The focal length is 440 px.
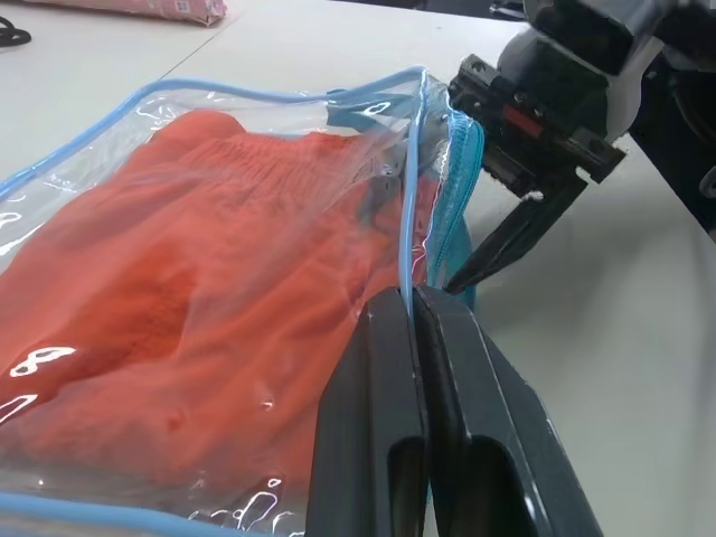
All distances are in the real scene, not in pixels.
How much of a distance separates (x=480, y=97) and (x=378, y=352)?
15.7 centimetres

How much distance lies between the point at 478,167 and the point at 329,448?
0.11m

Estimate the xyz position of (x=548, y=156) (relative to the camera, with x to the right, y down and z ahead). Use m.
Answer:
(0.078, -0.047, 0.180)

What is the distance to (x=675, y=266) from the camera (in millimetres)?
236

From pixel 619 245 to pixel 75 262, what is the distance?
0.855ft

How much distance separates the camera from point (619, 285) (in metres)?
0.22

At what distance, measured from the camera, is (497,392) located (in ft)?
0.20

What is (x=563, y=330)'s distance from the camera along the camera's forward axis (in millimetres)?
190

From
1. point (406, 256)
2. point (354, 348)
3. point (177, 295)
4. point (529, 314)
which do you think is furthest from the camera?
point (529, 314)

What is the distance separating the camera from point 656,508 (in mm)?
140

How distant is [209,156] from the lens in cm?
18.6

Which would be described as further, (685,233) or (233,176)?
(685,233)

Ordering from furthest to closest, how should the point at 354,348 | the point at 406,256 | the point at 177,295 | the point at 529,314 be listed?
the point at 529,314, the point at 177,295, the point at 406,256, the point at 354,348

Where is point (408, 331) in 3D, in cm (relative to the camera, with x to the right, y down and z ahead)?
(0.8, 1.0, 7.3)

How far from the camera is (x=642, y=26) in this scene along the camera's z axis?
153 mm

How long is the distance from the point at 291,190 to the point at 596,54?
0.12 metres

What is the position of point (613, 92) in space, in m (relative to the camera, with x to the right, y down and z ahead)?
(0.098, -0.069, 0.168)

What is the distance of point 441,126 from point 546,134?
59mm

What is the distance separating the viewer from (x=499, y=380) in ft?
0.21

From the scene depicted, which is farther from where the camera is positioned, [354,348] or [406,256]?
[406,256]

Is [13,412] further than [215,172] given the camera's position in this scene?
No

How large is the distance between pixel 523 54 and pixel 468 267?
0.09 metres

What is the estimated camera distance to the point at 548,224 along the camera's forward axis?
18.5 cm
